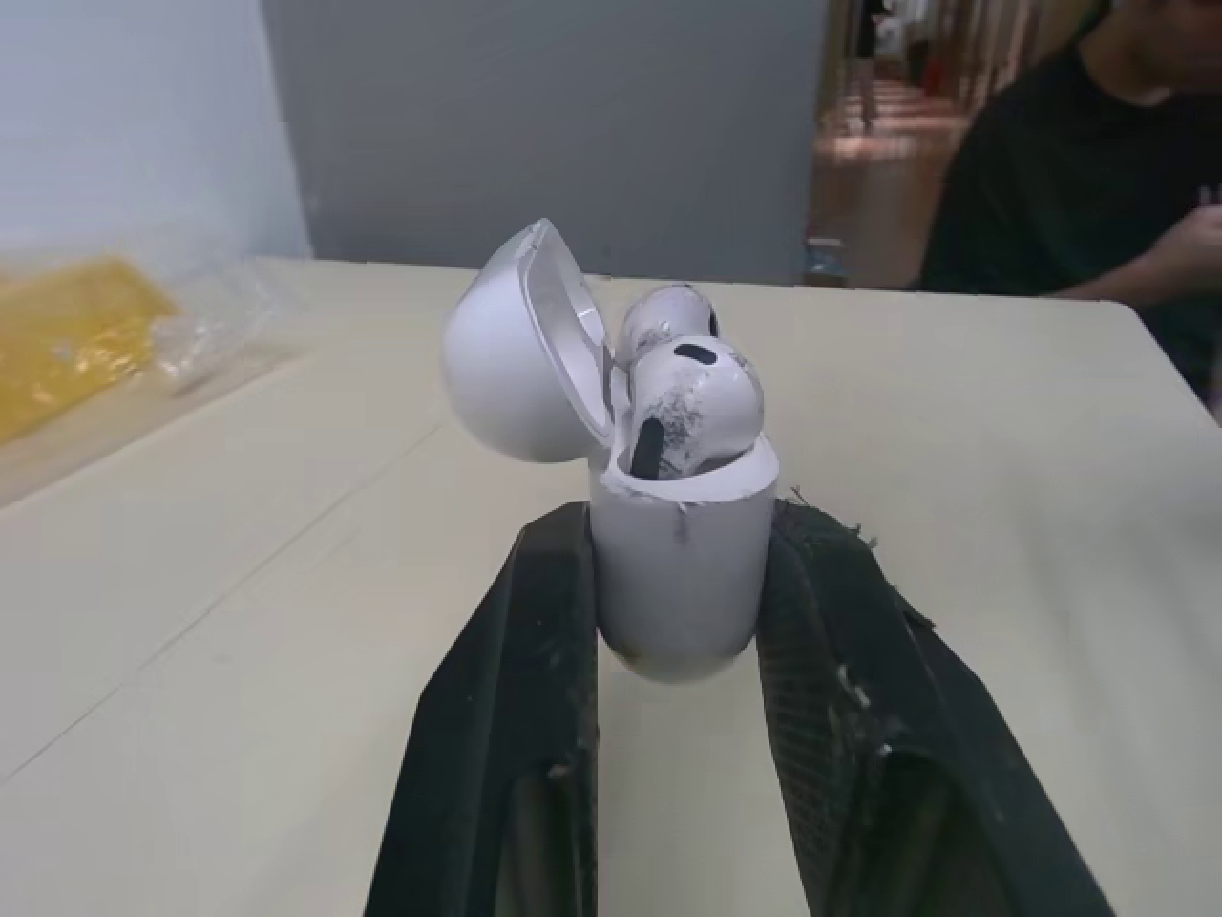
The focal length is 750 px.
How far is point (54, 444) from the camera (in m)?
0.405
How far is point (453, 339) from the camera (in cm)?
7.6
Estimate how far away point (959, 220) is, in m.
0.913
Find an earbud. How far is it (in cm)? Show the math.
Position in the image: (694, 390)
Endpoints: (696, 337), (696, 474)
Size in pixels = 474 - 337 = 137 px
Actual size ≈ 1.4 cm
Distance = focal length * actual size / size in pixels = 750 * 1.4 / 137 = 7.7 cm
